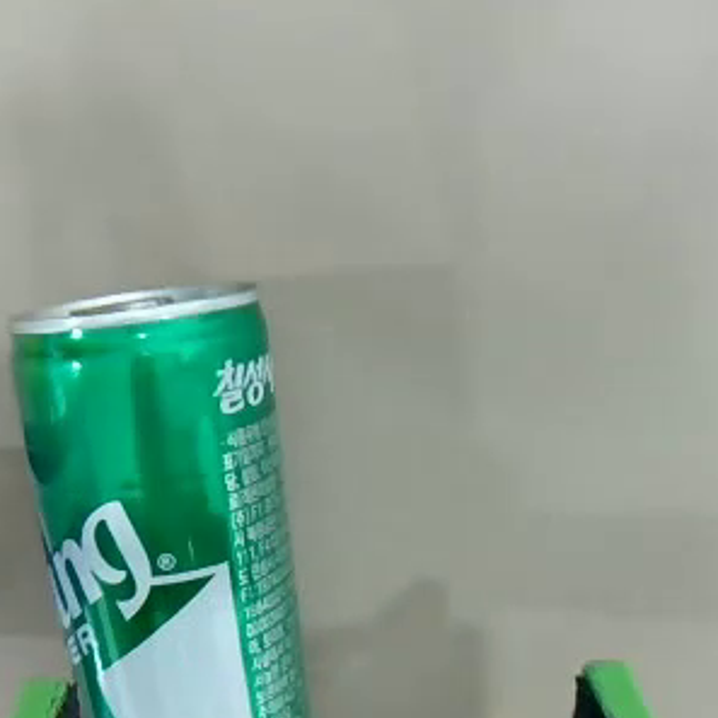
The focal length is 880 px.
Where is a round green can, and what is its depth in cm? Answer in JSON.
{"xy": [168, 629], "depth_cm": 16.1}
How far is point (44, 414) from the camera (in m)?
0.154
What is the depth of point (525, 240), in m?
0.185
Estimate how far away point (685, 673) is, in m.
0.208
